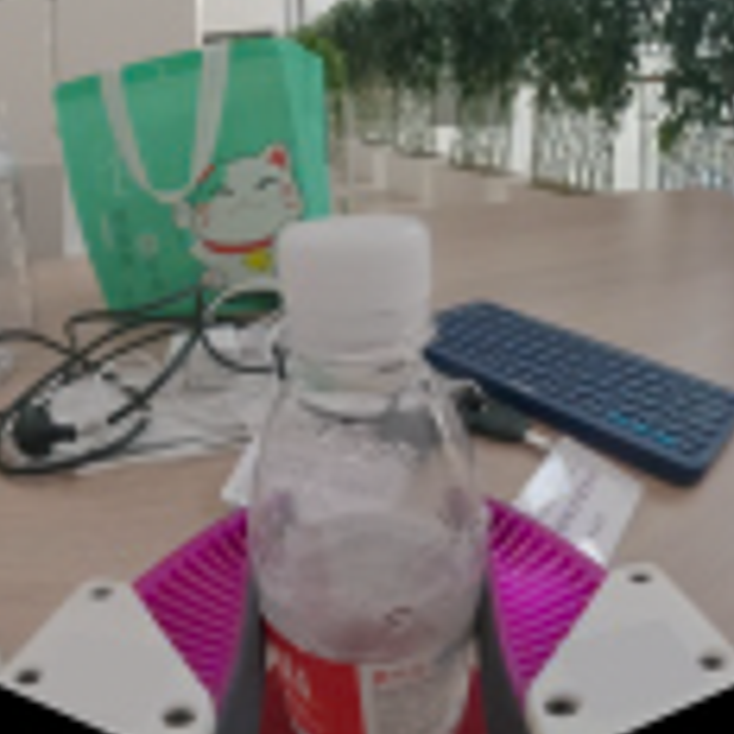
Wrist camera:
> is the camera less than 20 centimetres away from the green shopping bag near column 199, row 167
nope
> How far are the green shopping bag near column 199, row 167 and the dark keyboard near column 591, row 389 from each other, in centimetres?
about 36.9 centimetres
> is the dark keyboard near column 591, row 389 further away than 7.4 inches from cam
yep
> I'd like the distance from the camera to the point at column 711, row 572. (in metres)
about 0.212 metres
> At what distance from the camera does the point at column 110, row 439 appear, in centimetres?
about 33.8 centimetres
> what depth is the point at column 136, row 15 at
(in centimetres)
about 209.9 centimetres
